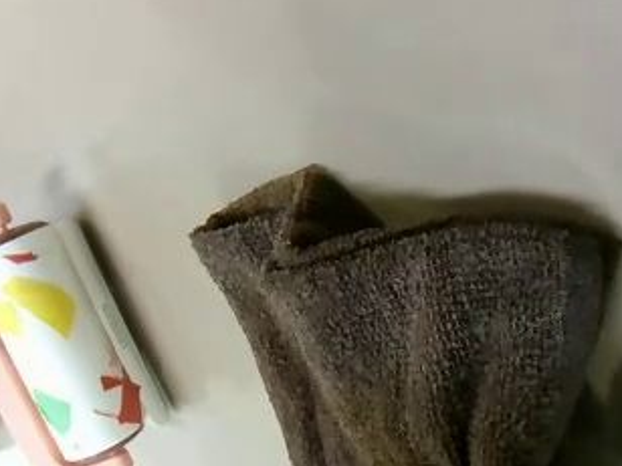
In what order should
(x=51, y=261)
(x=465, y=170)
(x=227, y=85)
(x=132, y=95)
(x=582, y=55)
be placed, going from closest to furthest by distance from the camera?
1. (x=582, y=55)
2. (x=465, y=170)
3. (x=227, y=85)
4. (x=132, y=95)
5. (x=51, y=261)

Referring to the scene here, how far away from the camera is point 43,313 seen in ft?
0.975

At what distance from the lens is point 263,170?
211mm

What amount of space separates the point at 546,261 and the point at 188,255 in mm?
160

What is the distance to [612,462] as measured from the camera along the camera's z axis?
0.499 feet

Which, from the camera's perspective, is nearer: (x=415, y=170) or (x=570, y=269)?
(x=570, y=269)

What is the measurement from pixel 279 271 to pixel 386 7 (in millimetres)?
63

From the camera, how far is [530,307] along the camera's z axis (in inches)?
5.21

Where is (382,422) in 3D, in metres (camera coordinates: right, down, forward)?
(0.015, 0.040, 0.152)

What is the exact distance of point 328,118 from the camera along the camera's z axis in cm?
18.3

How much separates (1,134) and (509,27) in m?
0.314

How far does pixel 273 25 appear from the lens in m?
0.183

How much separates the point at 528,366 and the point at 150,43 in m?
0.159

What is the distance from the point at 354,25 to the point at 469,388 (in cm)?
8.4

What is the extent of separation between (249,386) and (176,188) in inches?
3.07

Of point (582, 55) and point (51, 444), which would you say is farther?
point (51, 444)

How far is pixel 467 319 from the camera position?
138mm

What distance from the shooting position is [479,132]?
0.150 m

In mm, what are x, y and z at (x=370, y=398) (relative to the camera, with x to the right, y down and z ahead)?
(13, 35, 153)

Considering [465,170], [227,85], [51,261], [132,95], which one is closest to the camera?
[465,170]

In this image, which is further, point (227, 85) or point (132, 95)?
point (132, 95)

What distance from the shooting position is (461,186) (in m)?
0.159

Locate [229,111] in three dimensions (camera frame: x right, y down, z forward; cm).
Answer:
(-2.3, -3.5, 21.2)
